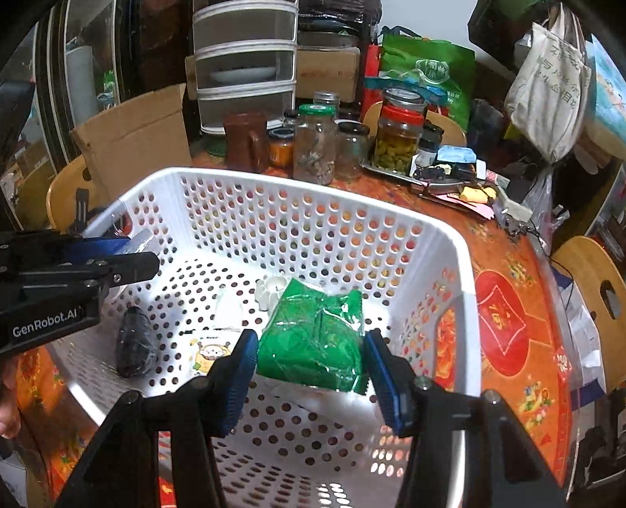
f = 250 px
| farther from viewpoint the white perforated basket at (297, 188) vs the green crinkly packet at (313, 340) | the white perforated basket |
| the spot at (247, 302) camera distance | 24.9 centimetres |
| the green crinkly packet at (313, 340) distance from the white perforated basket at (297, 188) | 13.3 centimetres |
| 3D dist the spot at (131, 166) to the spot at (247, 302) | 36.4 centimetres |
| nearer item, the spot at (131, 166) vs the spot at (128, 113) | the spot at (128, 113) |
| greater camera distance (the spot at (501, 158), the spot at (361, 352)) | the spot at (501, 158) |
